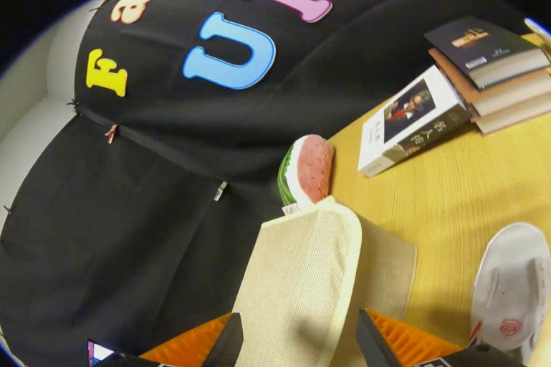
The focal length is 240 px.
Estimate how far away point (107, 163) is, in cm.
85.8
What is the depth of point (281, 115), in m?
0.752
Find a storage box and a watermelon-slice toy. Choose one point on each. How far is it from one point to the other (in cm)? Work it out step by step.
Storage box: at (390, 268), depth ≈ 25.2 cm
Watermelon-slice toy: at (309, 168), depth ≈ 57.8 cm
Offset in the image plane ≈ 22.7 cm
Depth offset = 57.8 − 25.2 = 32.6 cm
Distance = √(offset in the image plane² + depth offset²) = √(22.7² + 32.6²) = 39.7 cm
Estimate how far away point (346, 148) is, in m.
0.637
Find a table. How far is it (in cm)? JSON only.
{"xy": [465, 181], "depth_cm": 28.0}
